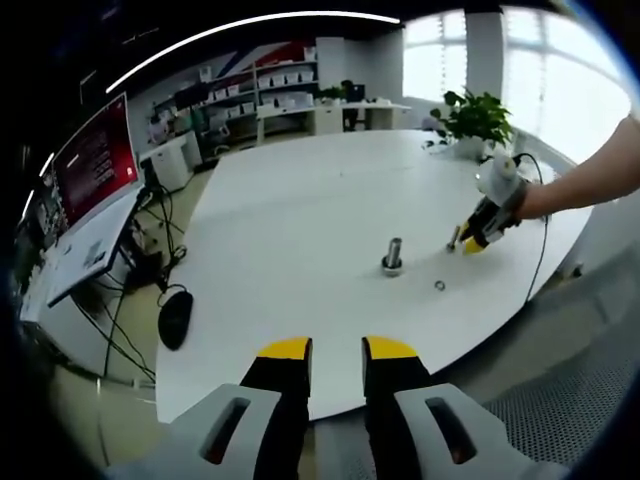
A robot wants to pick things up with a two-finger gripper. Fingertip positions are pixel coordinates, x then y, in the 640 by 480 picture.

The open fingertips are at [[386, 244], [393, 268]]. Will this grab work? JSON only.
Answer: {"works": true}

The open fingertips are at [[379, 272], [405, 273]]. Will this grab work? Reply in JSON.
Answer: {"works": false, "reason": "misses"}

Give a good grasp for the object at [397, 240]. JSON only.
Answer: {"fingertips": [[381, 254], [405, 257]]}

